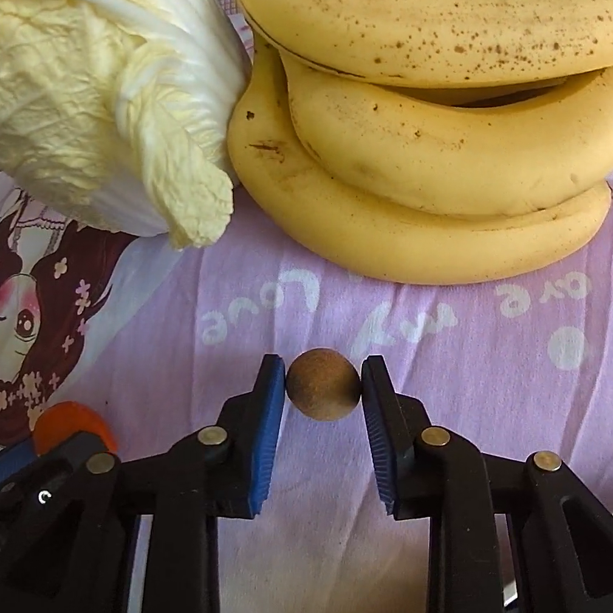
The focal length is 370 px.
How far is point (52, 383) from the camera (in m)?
0.169
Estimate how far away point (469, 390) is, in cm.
13.0
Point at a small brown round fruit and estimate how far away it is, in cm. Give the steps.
Location: (322, 392)
Edge pixels: (295, 358), (350, 413)
Apparent span = √((350 − 295)² + (413 − 358)²) = 78 px
Actual span ≈ 2.6 cm
Depth = focal length × actual span ÷ apparent span = 370 × 2.6 ÷ 78 = 12.3 cm
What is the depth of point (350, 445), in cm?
13.3
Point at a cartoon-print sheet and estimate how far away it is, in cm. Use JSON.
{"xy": [494, 325], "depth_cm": 13.8}
